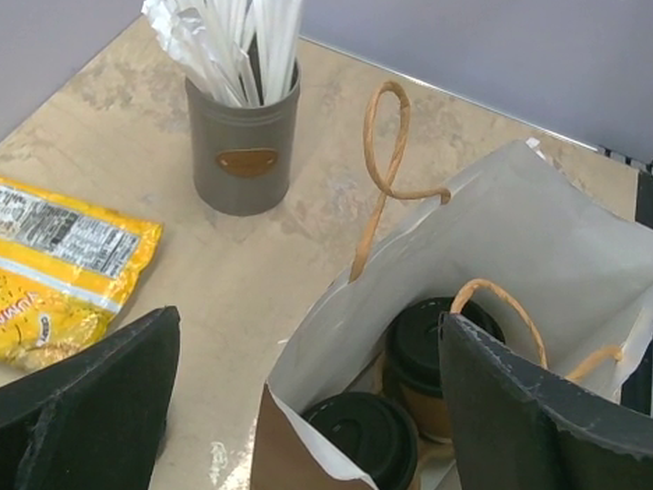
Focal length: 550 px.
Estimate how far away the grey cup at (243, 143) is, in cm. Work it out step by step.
True size ~ 9.6 cm
Opposite edges: (193, 147), (292, 140)
Size in the image = sqrt((292 - 193)**2 + (147 - 140)**2) = 99 px
Distance = focal length * true size / size in the image = 550 * 9.6 / 99 = 53.3 cm
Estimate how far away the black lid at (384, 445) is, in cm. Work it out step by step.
True size ~ 7.1 cm
Opposite edges: (336, 397), (414, 475)
Size in the image = sqrt((414 - 336)**2 + (475 - 397)**2) = 110 px
Distance = focal length * true size / size in the image = 550 * 7.1 / 110 = 35.5 cm
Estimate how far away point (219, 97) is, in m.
0.471
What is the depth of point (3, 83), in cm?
56.8
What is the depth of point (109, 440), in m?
0.102
